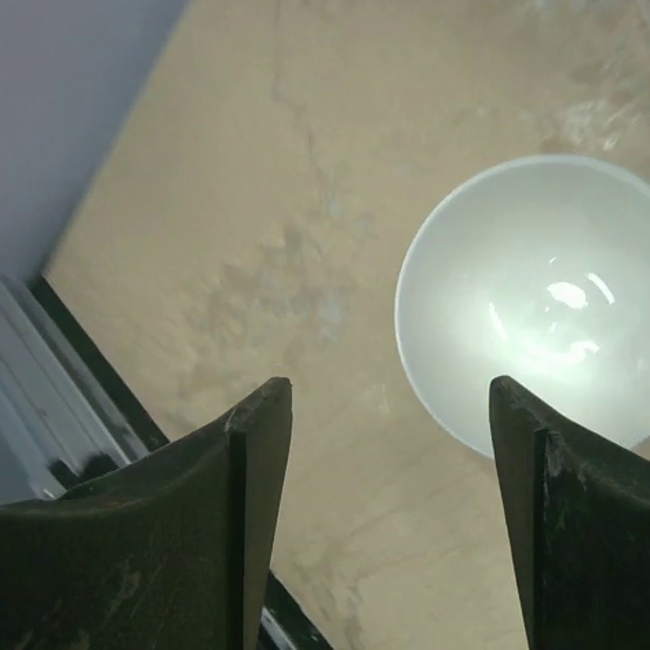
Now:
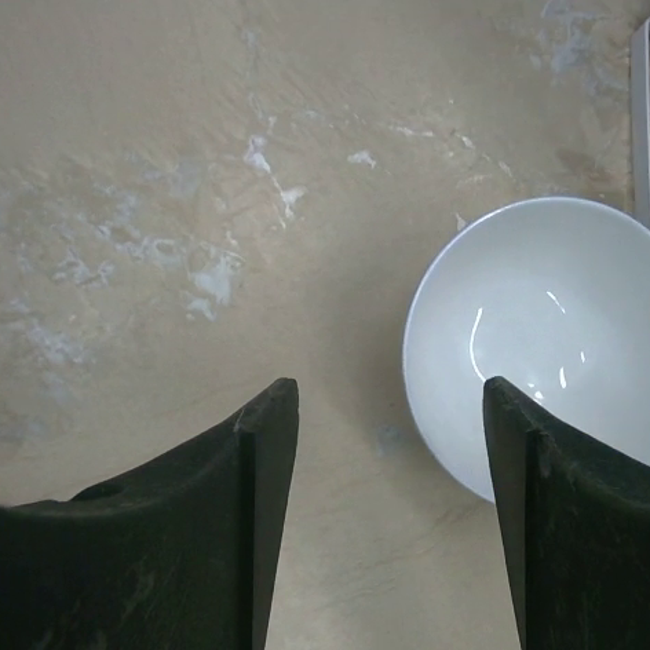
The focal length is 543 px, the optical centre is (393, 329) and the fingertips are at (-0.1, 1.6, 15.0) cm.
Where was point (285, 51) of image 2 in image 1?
[327, 121]
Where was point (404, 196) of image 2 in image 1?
[444, 182]
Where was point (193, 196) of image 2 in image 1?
[299, 255]
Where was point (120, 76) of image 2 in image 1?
[239, 196]
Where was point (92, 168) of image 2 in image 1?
[240, 264]
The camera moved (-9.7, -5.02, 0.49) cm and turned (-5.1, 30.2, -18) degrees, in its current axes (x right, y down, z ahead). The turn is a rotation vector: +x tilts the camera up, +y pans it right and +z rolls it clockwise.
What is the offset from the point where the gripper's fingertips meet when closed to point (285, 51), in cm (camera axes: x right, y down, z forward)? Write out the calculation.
Same point in image 1: (327, 121)
Lens distortion: small
Without the rotation = (327, 121) rotated by (5.1, -30.2, 18) degrees = (81, -52)
Parallax in x = 81 - 285 = -204 px
Pixels from centre = 81 - 393 = -312 px
Depth = (focal length * move right - pixels from centre * move ahead) / parallax = (543 * (-9.7) - (-312) * 0.49) / (-204) = (-5267.1 - (-152.88)) / (-204) = -5114.22 / (-204) = 25.1 cm
Right of the camera = (x - centre x) * depth / focal length = (285 - 393) * 25.1 / 543 = -5.0 cm
Down from the camera = (y - centre y) * depth / focal length = (51 - 329) * 25.1 / 543 = -12.9 cm
From the fingertips = (right, down, depth) - fingertips = (-5.0, -12.9, 25.1) - (-0.1, 1.6, 15.0) = (-4.9, -14.5, 10.1) cm
Would closing now pinch that exact spot? no
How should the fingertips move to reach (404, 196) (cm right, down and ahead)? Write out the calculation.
Same point in image 1: (444, 182)
Lens distortion: small
Without the rotation = (444, 182) rotated by (5.1, -30.2, 18) degrees = (203, 93)
Parallax in x = 203 - 404 = -201 px
Pixels from centre = 203 - 393 = -190 px
Depth = (focal length * move right - pixels from centre * move ahead) / parallax = (543 * (-9.7) - (-190) * 0.49) / (-201) = (-5267.1 - (-93.1)) / (-201) = -5174 / (-201) = 25.7 cm
Right of the camera = (x - centre x) * depth / focal length = (404 - 393) * 25.7 / 543 = 0.5 cm
Down from the camera = (y - centre y) * depth / focal length = (196 - 329) * 25.7 / 543 = -6.3 cm
From the fingertips = (right, down, depth) - fingertips = (0.5, -6.3, 25.7) - (-0.1, 1.6, 15.0) = (0.6, -7.9, 10.7) cm
Would closing now pinch that exact spot? no
